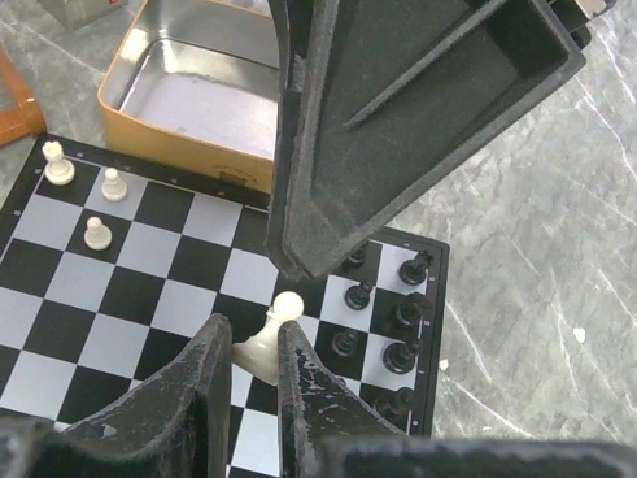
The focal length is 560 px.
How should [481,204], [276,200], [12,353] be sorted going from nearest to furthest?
[276,200], [12,353], [481,204]

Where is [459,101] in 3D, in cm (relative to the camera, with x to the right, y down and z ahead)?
(3.4, -3.3, 14.0)

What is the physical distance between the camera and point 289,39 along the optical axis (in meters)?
0.171

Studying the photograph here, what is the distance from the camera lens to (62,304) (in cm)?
31.2

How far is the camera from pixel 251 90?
429 mm

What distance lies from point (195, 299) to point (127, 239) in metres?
0.057

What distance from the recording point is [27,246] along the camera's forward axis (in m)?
0.322

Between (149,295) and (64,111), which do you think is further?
(64,111)

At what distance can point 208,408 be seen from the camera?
89mm

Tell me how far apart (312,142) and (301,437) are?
3.03 inches

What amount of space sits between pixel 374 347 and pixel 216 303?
3.94 inches

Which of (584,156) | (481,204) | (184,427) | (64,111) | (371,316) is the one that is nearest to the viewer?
(184,427)

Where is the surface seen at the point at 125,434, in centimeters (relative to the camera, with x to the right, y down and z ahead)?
(-2.6, 2.7, 7.3)

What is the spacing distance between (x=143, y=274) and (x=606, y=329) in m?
0.319

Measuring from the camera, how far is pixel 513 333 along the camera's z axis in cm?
38.7

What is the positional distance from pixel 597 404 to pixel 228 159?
11.41 inches

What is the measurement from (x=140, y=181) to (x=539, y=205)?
29.6 cm

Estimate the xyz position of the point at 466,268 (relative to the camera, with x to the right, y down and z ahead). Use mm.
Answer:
(103, 21, 402)

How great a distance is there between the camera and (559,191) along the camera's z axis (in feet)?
1.485

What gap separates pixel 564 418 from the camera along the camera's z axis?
1.202 ft

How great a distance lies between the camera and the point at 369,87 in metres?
0.138

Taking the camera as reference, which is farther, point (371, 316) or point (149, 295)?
point (371, 316)

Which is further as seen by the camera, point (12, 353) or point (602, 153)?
point (602, 153)
